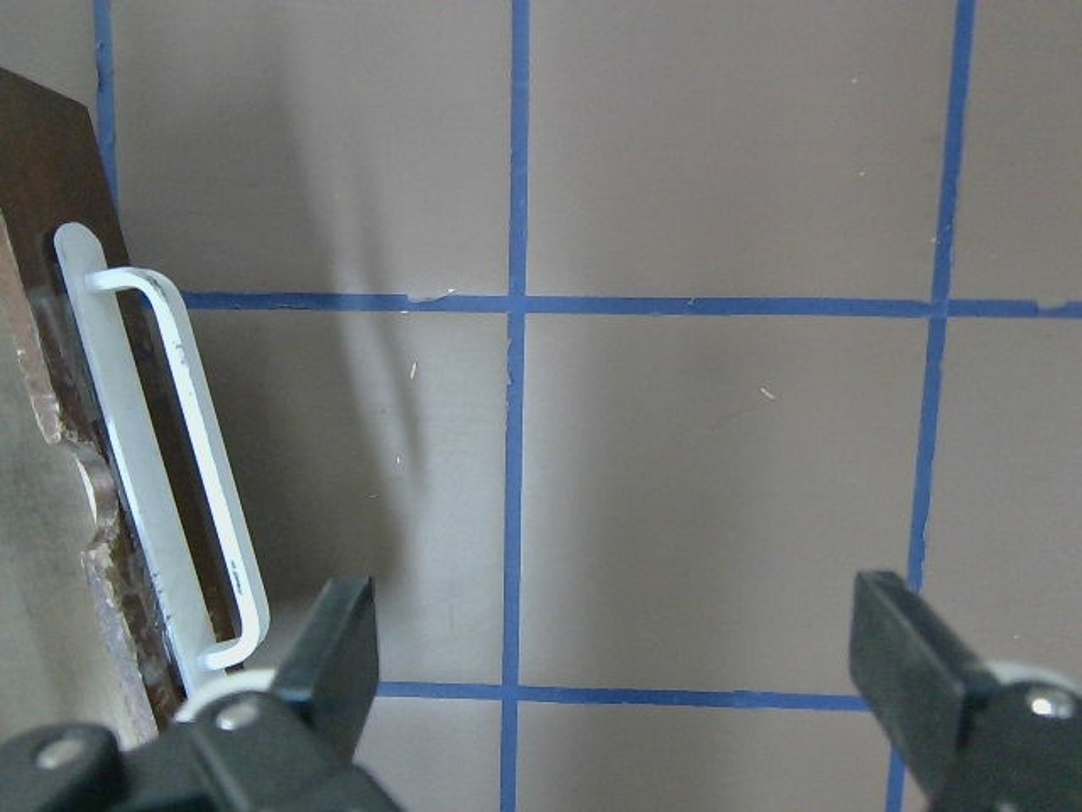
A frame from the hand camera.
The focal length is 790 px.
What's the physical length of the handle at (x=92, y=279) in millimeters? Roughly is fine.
165 millimeters
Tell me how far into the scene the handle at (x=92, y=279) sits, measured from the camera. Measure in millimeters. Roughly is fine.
304 millimeters
